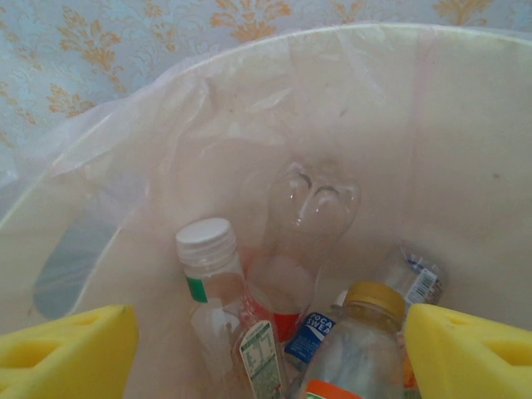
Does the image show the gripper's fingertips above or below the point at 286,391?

In the image, the gripper's fingertips are above the point at 286,391.

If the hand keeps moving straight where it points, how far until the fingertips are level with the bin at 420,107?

11.3 cm ahead.

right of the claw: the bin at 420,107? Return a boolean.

True

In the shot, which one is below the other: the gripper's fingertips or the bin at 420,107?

In the shot, the gripper's fingertips are below the bin at 420,107.

